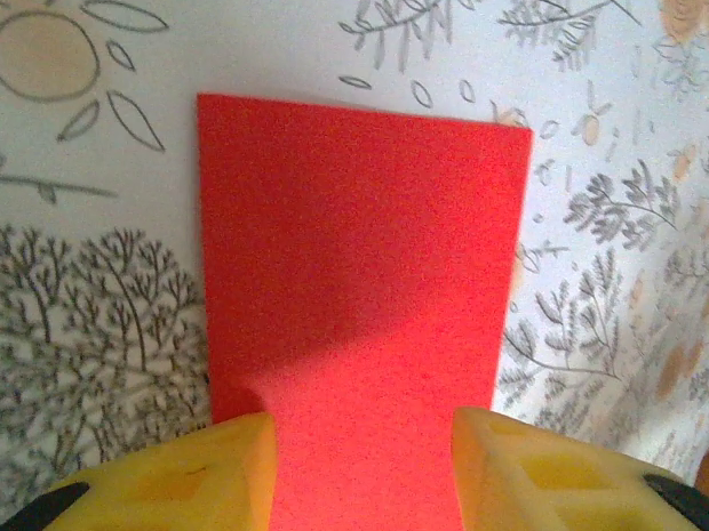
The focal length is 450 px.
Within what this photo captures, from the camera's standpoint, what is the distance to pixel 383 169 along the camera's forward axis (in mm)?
98

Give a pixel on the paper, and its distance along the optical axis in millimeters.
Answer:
(364, 257), 101 millimeters

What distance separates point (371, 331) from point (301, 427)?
28 mm

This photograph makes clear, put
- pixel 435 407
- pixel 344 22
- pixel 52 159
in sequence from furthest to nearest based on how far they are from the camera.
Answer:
pixel 435 407 > pixel 344 22 > pixel 52 159

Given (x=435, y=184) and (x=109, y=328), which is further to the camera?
(x=435, y=184)

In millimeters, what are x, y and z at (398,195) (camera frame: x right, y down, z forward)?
(10, -16, 103)

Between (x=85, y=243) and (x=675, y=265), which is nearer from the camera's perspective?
(x=85, y=243)

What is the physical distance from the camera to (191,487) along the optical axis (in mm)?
72

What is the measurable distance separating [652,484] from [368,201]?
6.9 centimetres

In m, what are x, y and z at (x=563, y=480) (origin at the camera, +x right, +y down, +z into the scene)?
(0.034, 0.035, 0.071)

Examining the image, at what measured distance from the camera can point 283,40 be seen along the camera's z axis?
0.261 feet

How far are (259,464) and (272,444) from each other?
10mm

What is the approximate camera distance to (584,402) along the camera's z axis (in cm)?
20.3

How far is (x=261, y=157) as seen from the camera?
3.19 inches

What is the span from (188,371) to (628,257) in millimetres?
188

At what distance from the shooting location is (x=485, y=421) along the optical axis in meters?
0.081

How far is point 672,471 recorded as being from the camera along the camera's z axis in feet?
1.141

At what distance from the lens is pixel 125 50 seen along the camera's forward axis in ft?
0.216
